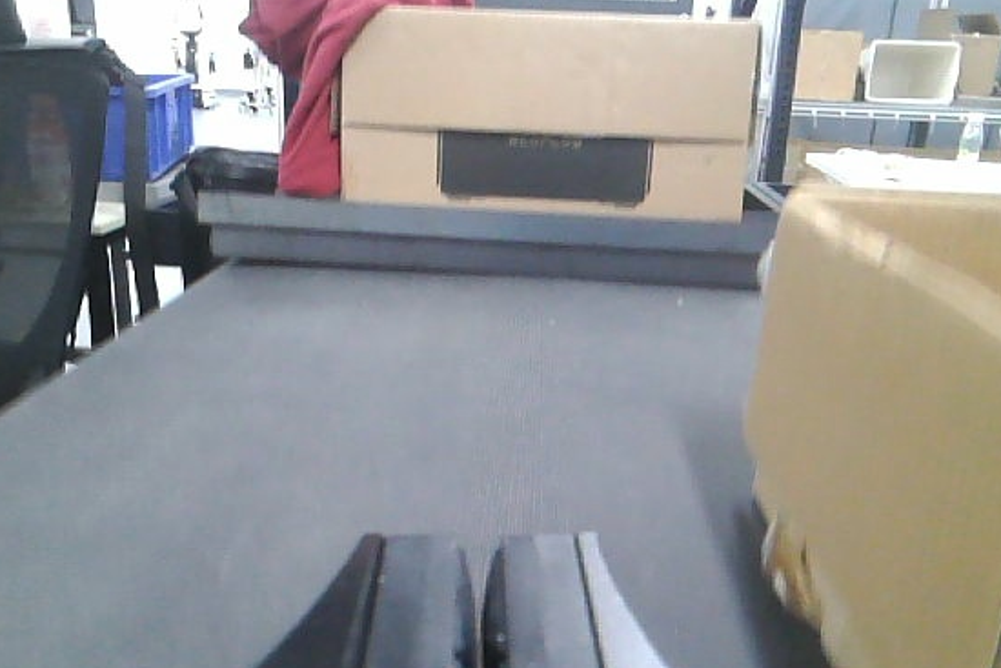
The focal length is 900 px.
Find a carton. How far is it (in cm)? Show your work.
Position in the image: (601, 113)
Opposite edges: (340, 99), (751, 122)
Apparent size = √((751 - 340)² + (122 - 99)²) = 412 px
True size ≈ 45.2 cm
Depth = focal length · true size / apparent size = 900 · 45.2 / 412 = 98.7 cm
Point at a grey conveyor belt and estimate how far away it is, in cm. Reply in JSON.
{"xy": [115, 546], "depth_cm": 48.4}
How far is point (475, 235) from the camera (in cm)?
101.4
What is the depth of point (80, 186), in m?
1.14
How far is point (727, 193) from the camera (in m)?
1.00
